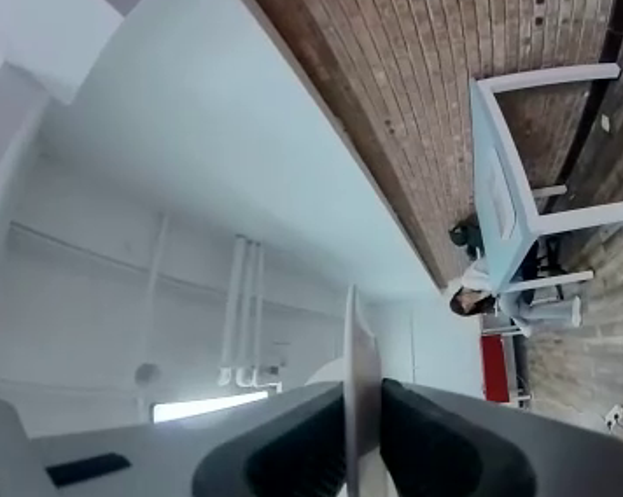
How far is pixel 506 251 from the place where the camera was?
0.939 m

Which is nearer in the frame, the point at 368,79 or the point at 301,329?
the point at 368,79

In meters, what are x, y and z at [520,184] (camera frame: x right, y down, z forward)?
(0.707, -0.230, 0.716)

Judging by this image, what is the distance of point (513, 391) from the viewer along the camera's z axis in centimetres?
351.6

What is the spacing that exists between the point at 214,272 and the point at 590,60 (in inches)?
123.15

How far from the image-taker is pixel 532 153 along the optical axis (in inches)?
51.06

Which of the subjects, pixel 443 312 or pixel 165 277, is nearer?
pixel 165 277

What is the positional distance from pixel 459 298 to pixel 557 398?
1.894 m

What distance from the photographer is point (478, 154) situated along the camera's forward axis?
1.248 m

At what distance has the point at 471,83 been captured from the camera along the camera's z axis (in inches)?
38.56

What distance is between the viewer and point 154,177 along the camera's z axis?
67.12 inches

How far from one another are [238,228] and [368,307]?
13.826ft

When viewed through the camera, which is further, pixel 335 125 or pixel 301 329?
pixel 301 329

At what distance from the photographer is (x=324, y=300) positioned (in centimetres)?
429.8

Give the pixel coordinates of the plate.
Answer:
(354, 333)

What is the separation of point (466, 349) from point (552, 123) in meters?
4.498

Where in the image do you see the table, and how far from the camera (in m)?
(503, 186), 0.747 m

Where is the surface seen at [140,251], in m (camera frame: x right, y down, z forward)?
(-1.356, 0.016, 2.012)

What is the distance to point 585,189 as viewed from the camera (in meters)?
1.179
